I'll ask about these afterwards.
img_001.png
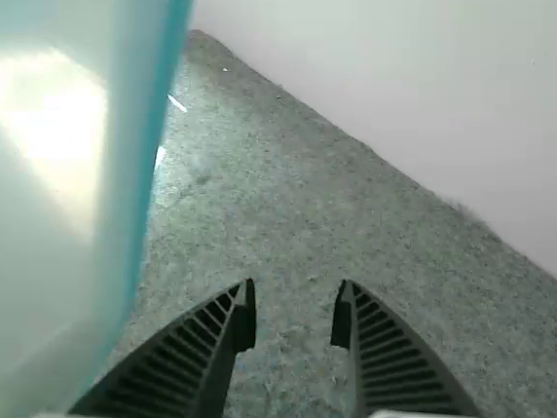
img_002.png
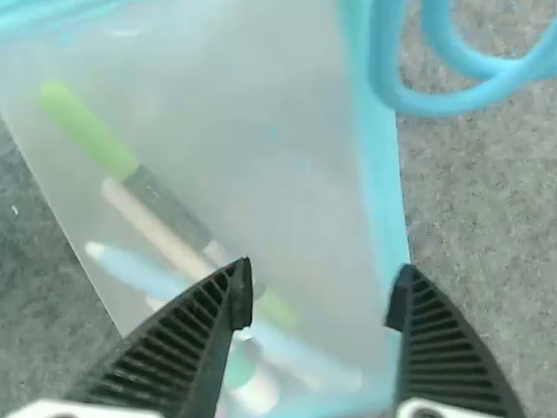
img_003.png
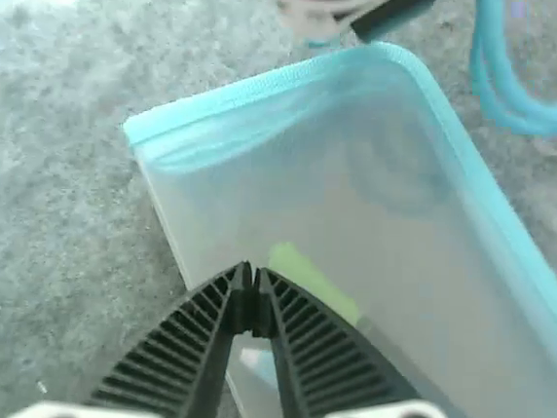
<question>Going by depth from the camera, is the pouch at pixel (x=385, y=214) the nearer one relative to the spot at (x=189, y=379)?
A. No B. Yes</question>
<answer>A</answer>
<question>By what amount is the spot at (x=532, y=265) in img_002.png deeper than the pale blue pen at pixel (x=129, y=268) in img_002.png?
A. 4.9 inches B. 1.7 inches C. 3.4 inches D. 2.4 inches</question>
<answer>B</answer>
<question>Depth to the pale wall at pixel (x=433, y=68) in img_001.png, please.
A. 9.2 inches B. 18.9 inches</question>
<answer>B</answer>
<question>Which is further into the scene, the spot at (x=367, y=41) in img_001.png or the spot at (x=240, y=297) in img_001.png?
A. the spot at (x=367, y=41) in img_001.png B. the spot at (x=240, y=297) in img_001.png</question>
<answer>A</answer>
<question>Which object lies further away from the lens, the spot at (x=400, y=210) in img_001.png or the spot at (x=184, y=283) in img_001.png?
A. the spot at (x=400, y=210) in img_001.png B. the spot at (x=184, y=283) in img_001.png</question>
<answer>A</answer>
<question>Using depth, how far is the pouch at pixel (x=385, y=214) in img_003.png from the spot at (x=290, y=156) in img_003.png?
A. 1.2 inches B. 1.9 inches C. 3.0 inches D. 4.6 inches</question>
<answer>B</answer>
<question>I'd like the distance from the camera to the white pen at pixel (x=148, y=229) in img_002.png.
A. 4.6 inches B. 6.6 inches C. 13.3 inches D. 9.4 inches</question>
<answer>D</answer>
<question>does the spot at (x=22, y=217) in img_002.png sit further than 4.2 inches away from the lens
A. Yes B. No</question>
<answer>A</answer>
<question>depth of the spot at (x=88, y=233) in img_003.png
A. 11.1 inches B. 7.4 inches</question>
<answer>B</answer>
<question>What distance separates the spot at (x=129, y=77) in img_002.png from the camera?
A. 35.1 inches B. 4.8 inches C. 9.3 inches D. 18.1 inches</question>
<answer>C</answer>
